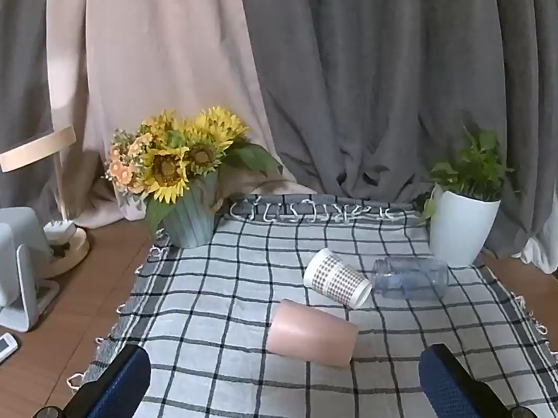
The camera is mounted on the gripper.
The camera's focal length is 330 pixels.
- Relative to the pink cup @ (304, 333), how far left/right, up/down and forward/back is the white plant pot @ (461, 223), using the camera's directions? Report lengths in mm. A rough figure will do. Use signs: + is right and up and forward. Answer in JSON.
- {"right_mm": 308, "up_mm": 156, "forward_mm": 154}
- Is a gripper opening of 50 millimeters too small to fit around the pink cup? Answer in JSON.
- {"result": true}
